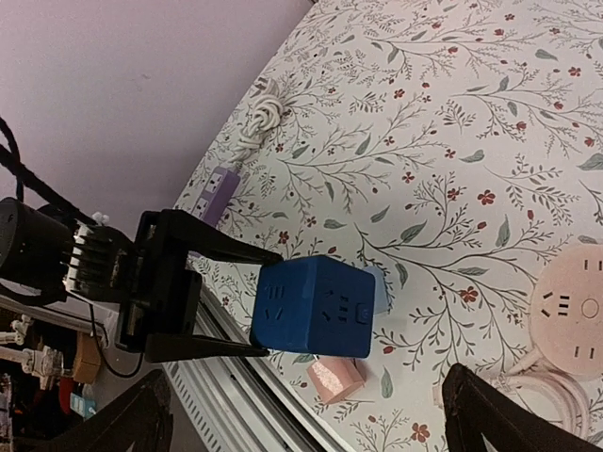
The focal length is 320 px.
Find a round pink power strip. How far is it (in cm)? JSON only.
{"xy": [566, 315], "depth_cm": 17.5}
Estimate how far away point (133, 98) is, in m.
0.567
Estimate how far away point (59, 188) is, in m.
0.535
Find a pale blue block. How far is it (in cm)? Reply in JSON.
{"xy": [382, 305], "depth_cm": 30.6}
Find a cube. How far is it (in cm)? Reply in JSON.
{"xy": [315, 300], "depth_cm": 17.7}
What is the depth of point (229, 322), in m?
0.429
